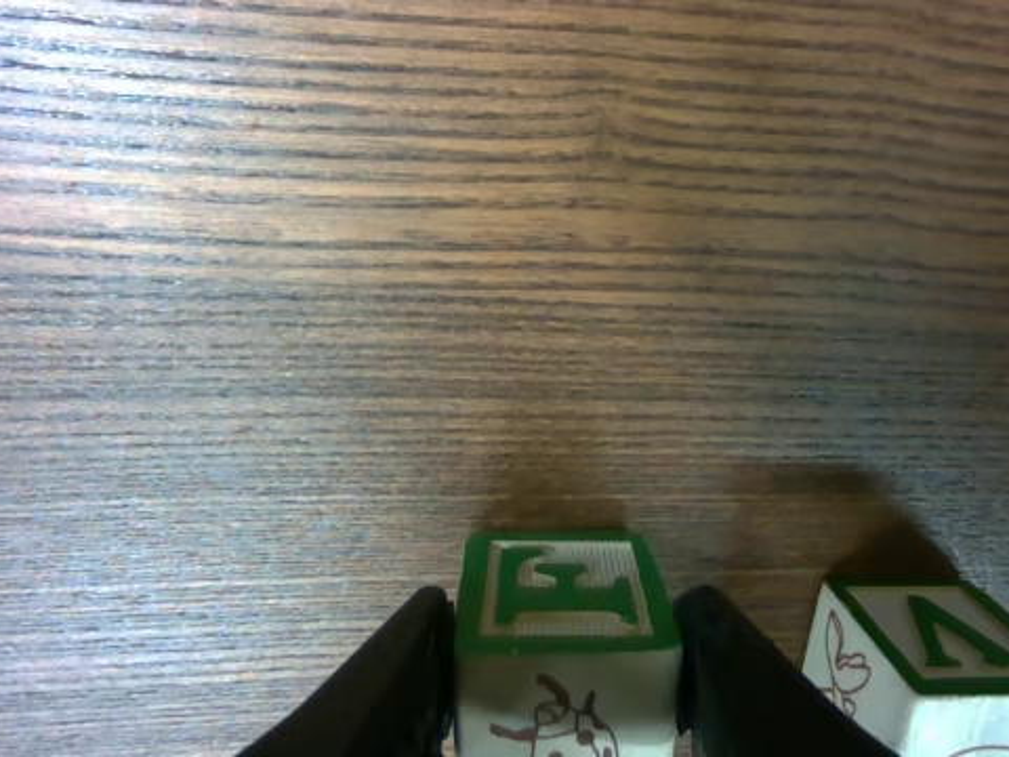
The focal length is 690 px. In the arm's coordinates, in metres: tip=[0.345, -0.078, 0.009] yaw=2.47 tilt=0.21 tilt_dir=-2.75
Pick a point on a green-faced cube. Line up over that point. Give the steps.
Green-faced cube: pixel (564, 619)
Spot straight below the gripper: (567, 622)
Offset right in the picture ≈ 0.000 m
Offset up in the picture ≈ 0.004 m
Picture right, in the arm's axes = (cos(yaw), sin(yaw)) = (cos(2.47), sin(2.47)) = (-0.783, 0.622)
Picture up, in the arm's axes = (-sin(yaw), cos(yaw)) = (-0.622, -0.783)
Move = offset right * picture right + offset up * picture up = 0.000 * (-0.783, 0.622) + 0.004 * (-0.622, -0.783) = (-0.002, -0.003) m
Target = tip + move = (0.345, -0.078) + (-0.002, -0.003) = (0.343, -0.081) m
Distance to move = sqrt((-0.002)^2 + (-0.003)^2) = 0.004 m
Lined up to begin with (within 0.02 m)? 0.004 < 0.02, so yes
